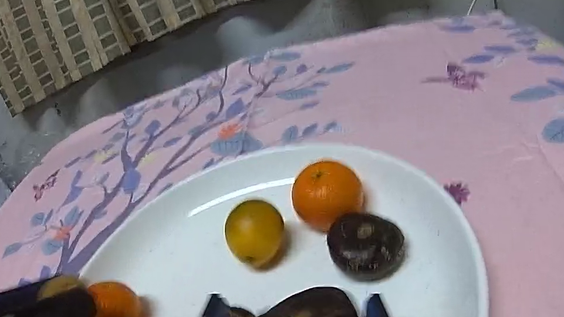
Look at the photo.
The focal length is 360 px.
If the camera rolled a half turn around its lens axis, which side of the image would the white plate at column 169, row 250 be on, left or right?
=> right
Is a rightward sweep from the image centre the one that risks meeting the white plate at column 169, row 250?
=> no
